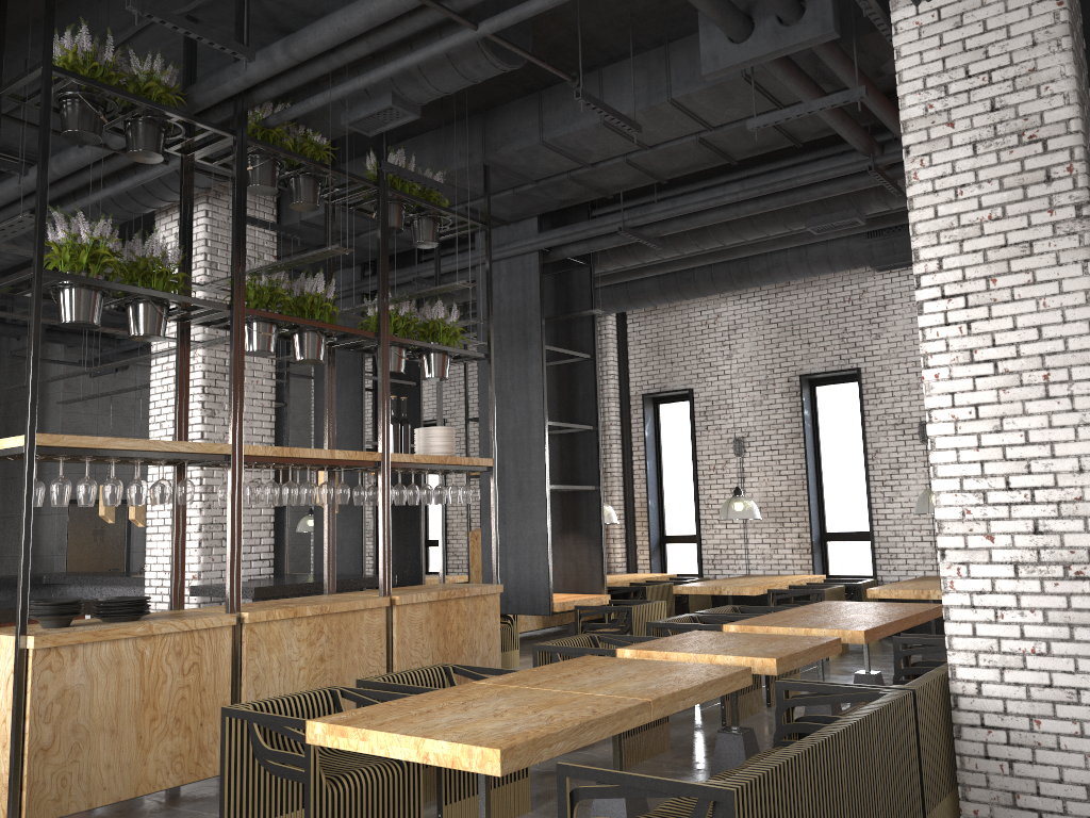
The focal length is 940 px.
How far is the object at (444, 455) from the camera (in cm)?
752.2
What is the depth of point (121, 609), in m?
5.240
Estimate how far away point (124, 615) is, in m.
5.239
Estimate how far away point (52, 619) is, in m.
4.958
